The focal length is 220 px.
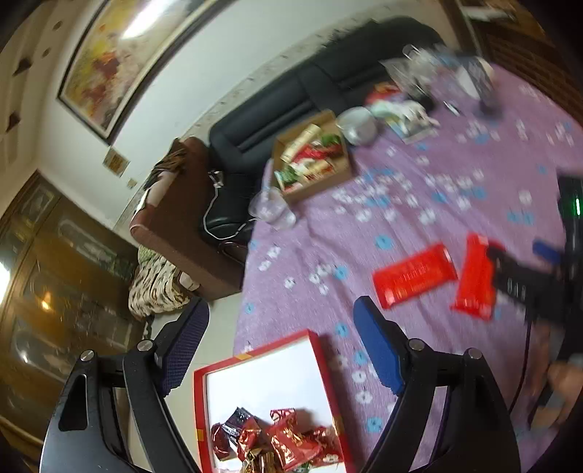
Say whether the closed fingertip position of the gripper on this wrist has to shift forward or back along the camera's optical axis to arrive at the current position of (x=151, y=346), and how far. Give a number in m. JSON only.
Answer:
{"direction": "back", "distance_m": 0.061}

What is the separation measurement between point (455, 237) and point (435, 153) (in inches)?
7.26

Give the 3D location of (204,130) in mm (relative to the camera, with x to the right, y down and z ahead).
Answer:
(-635, -901, 1642)

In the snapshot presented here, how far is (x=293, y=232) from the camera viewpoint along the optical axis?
1.466 feet

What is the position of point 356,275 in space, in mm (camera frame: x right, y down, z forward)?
(112, 54, 315)

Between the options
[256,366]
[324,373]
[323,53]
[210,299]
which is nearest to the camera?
[324,373]

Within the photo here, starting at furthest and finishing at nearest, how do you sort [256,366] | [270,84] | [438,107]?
[270,84] → [438,107] → [256,366]

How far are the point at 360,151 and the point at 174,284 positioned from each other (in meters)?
1.532

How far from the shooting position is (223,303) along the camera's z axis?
167.0cm

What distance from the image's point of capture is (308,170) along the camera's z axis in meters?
0.511

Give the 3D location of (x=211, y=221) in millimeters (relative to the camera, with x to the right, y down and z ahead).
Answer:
(-416, -106, 1310)

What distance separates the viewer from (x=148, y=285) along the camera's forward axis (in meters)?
1.910

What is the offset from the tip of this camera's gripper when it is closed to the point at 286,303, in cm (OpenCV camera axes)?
(1.0, 7.4, 23.3)

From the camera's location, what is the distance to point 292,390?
260mm

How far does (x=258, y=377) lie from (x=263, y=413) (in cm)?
6.1

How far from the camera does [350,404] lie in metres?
0.213

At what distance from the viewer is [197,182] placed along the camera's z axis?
146.8 centimetres

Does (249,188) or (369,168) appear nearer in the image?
(369,168)

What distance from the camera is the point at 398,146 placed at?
1.288 ft

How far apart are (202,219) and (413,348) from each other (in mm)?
1486

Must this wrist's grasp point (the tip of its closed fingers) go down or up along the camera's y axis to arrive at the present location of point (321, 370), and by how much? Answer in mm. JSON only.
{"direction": "down", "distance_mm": 124}

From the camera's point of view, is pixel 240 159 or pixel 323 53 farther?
pixel 240 159

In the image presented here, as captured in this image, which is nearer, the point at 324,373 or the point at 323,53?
the point at 324,373

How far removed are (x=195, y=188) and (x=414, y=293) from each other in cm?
147.6

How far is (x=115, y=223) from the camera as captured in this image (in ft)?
8.407

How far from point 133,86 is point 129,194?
1.333 metres

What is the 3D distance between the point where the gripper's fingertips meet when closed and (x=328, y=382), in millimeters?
182
